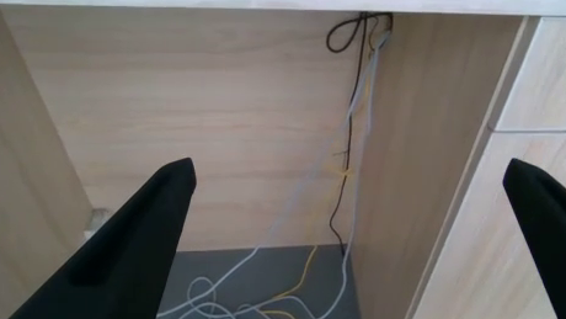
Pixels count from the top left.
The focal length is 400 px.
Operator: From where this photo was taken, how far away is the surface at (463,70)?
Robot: It's about 52.1 cm away.
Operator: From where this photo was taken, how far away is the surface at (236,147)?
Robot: It's about 109.9 cm away.
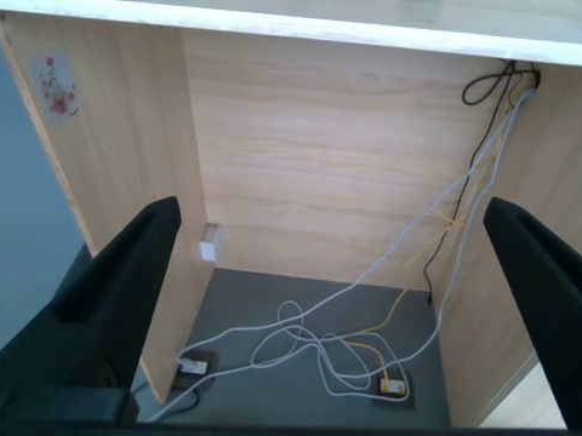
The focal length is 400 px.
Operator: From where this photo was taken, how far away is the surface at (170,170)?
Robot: It's about 94.8 cm away.
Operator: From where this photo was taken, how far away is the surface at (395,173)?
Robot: It's about 107.3 cm away.
